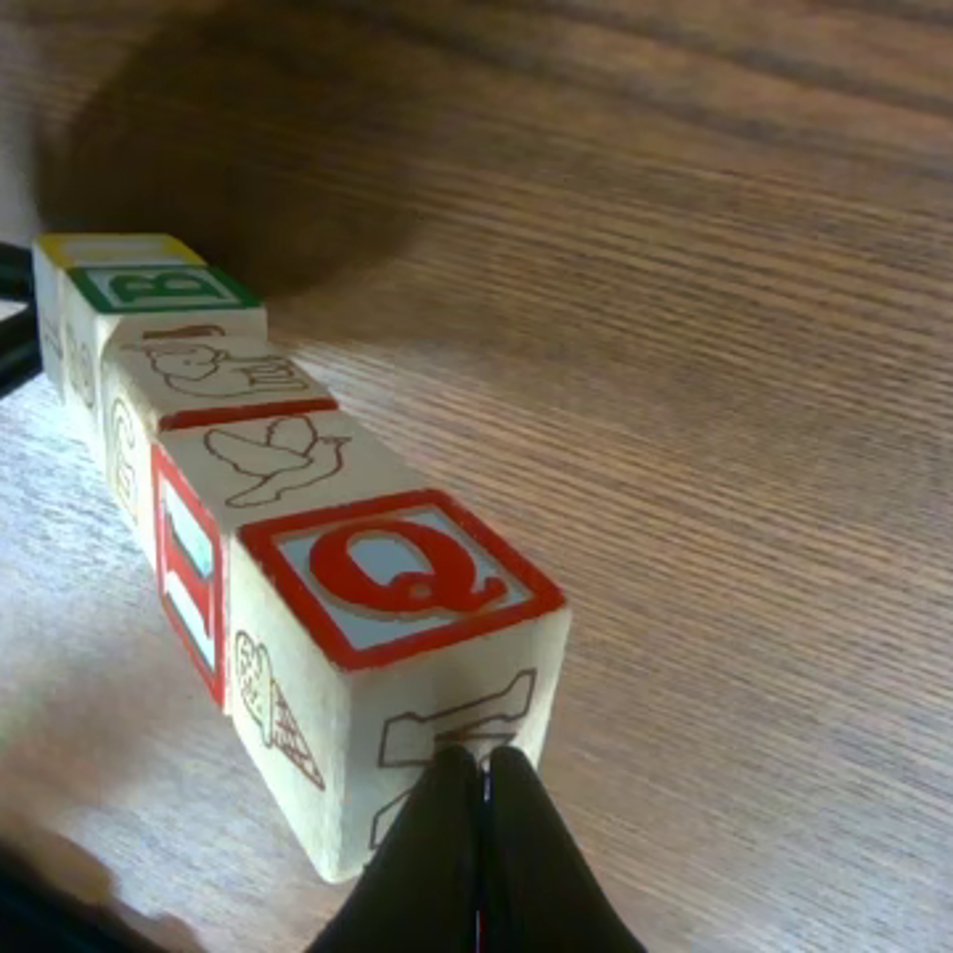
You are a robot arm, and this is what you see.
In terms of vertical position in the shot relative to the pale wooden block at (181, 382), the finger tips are further down.
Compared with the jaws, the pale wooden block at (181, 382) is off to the left.
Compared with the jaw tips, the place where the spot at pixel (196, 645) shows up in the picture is higher.
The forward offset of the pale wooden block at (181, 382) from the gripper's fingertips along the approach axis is 0.06 m.
